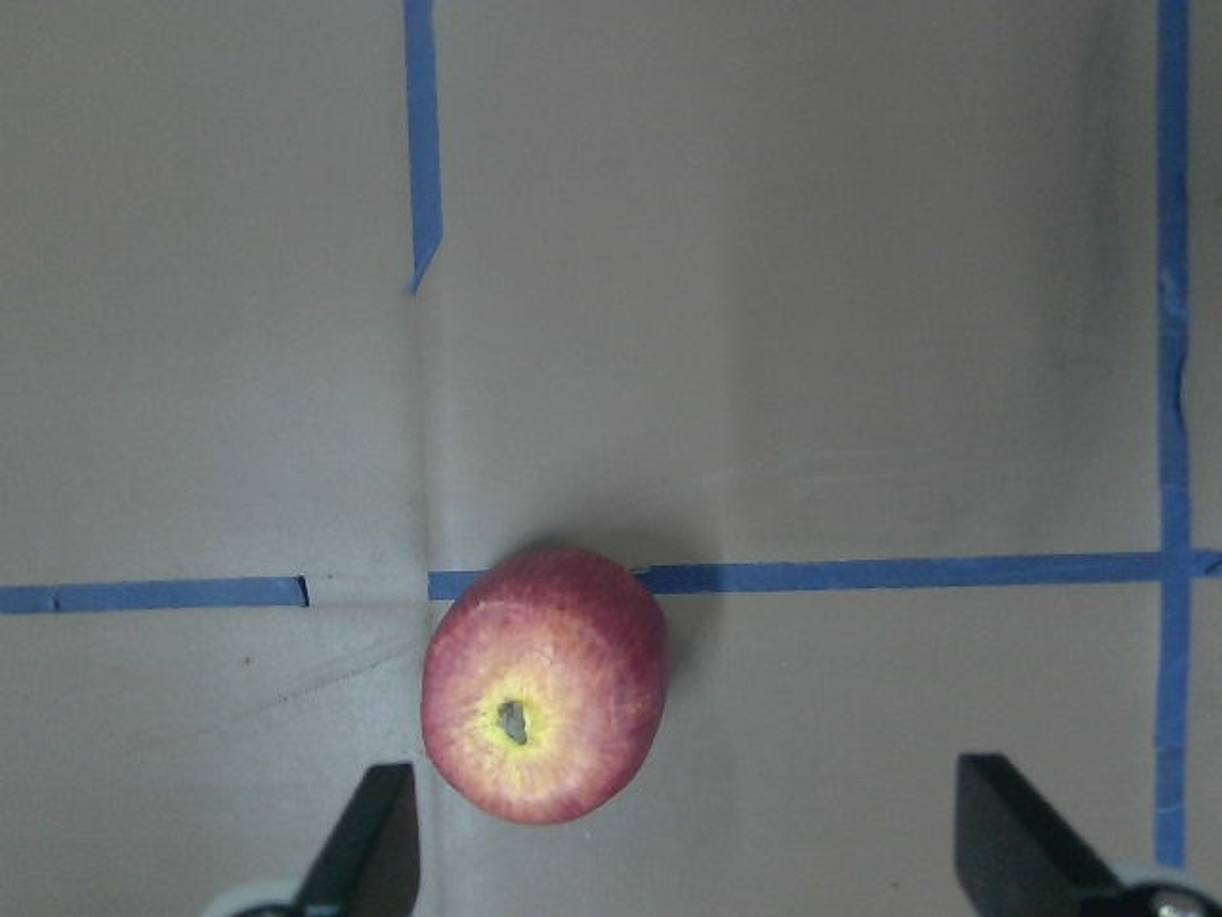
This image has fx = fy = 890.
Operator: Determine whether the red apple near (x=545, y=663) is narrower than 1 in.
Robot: No.
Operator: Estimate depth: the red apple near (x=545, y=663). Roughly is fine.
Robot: Approximately 24 cm.
